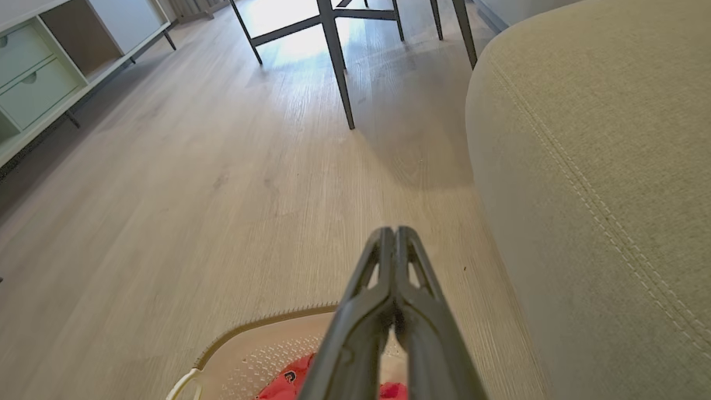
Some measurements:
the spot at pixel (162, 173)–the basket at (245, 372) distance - 3.2 feet
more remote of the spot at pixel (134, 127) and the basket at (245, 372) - The spot at pixel (134, 127)
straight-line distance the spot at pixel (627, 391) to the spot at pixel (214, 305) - 2.3 feet
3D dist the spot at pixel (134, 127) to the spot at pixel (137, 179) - 1.8 feet
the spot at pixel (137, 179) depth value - 4.4 feet
